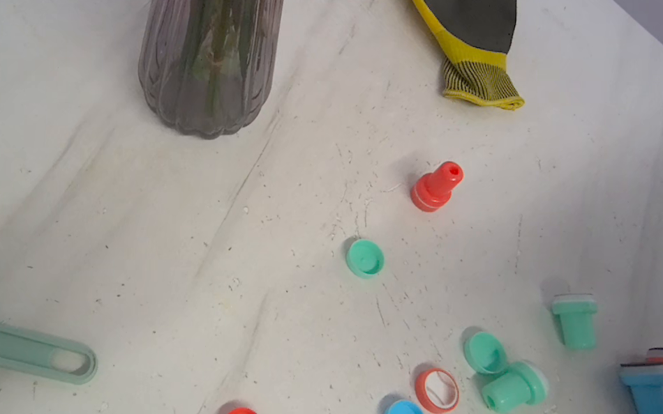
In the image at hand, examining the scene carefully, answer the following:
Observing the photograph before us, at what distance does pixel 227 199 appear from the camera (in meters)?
0.344

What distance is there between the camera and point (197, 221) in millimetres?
326

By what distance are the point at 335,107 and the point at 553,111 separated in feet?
0.734

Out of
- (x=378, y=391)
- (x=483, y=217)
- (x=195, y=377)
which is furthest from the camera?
(x=483, y=217)

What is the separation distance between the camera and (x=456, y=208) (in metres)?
0.420

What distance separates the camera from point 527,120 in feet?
1.642

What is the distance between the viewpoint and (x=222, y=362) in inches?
11.37

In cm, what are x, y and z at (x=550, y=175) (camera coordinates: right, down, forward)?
(18.2, -2.5, 47.5)

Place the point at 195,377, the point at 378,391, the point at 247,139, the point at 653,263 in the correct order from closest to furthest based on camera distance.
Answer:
the point at 195,377 → the point at 378,391 → the point at 247,139 → the point at 653,263

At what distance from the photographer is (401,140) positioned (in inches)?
17.04

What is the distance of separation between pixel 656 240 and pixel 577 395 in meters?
0.174

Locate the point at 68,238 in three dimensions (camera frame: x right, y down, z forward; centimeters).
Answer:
(-17.7, 1.9, 28.5)

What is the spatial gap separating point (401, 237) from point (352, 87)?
139 mm

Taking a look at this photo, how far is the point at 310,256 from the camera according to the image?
34.8 centimetres

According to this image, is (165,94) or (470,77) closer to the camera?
(165,94)

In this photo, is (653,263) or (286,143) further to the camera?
(653,263)

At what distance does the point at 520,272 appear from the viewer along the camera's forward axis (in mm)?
411

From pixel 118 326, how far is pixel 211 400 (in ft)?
0.238

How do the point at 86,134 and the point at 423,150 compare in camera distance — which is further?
the point at 423,150

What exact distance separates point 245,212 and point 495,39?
1.026ft

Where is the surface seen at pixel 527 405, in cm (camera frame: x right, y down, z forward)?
(12.7, 12.7, 35.8)

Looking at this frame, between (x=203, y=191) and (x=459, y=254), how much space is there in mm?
203

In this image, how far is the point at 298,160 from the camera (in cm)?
38.4
